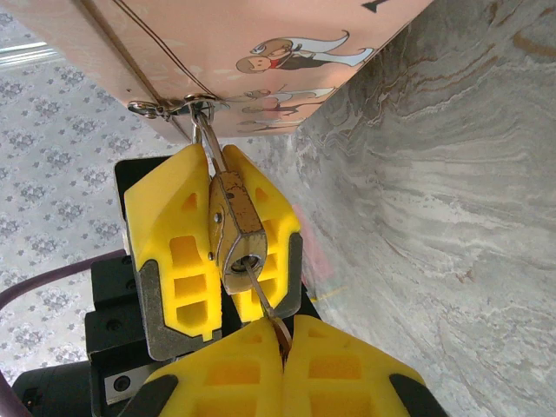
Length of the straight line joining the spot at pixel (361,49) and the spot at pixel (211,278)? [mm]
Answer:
Approximately 85 mm.
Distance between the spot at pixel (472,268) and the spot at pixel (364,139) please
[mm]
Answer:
Approximately 96 mm.
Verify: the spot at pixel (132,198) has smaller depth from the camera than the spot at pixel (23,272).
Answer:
Yep
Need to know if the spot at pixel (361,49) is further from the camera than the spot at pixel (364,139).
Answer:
Nope
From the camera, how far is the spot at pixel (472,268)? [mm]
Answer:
It's roughly 133 mm from the lens.
